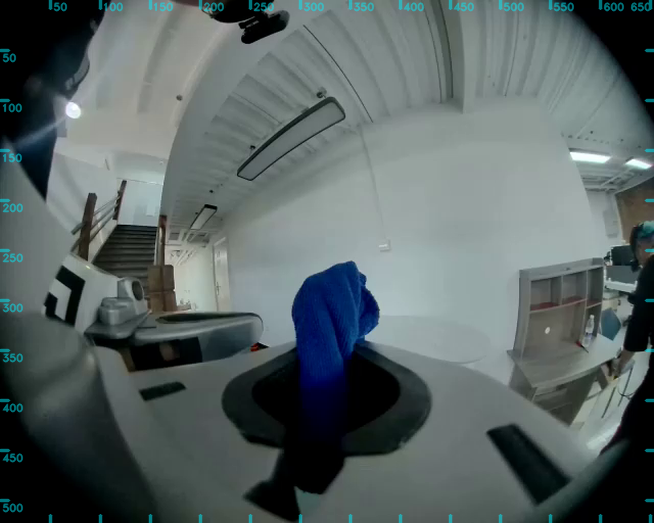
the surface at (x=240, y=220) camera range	8.2 feet
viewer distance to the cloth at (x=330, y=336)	0.3 feet
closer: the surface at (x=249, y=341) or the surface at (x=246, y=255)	the surface at (x=249, y=341)
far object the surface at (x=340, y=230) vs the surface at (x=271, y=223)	the surface at (x=271, y=223)
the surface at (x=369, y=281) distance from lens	4.2 feet
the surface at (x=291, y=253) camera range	5.8 feet
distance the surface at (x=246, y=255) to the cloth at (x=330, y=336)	8.7 feet
